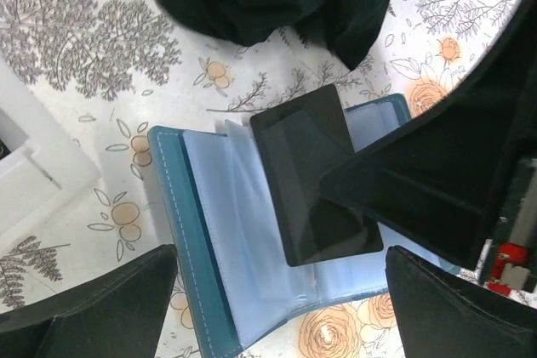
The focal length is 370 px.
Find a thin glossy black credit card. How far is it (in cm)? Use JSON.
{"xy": [309, 179], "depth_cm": 18.7}
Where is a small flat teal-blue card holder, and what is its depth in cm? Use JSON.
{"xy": [180, 230], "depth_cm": 14.9}
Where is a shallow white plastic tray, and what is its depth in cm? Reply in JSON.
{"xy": [19, 196], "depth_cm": 13.2}
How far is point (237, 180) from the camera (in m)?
0.18
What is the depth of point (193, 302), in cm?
14.8
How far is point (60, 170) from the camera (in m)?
0.14
